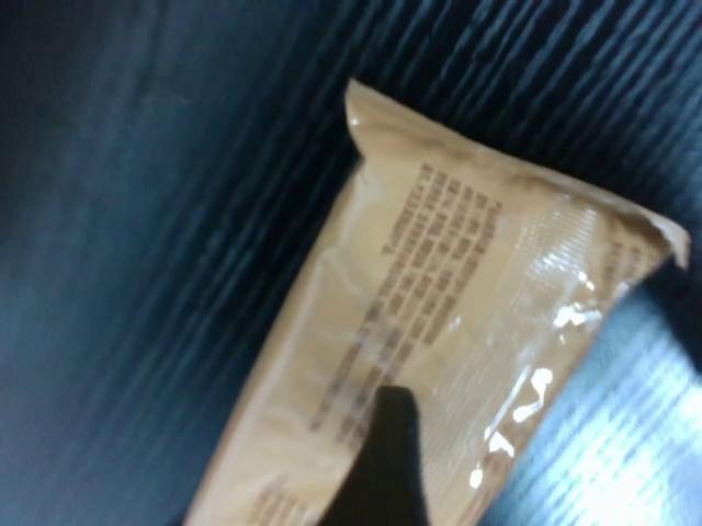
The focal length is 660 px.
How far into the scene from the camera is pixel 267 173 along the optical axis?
126 mm

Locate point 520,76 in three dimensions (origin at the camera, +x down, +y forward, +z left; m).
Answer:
(-0.035, 0.117, -0.030)

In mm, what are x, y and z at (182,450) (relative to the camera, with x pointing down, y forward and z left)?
(40, 148, 36)

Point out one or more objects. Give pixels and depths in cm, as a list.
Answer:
- brown wrapped snack bar [439,319]: 12.3 cm

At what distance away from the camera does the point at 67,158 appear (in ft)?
0.420

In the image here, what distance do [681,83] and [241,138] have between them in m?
0.078

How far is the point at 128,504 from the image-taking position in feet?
0.510

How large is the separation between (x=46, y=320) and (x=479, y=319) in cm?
9.0

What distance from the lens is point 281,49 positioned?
0.388 ft

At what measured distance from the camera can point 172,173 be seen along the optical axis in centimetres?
12.7

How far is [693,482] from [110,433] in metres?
0.127

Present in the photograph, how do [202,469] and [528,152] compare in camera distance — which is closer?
[528,152]

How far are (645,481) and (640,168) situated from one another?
2.67 inches

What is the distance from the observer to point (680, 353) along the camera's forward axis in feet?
0.430

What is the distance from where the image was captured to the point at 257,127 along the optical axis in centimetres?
12.3

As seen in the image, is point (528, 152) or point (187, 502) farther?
point (187, 502)

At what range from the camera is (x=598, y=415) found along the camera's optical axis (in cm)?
13.7
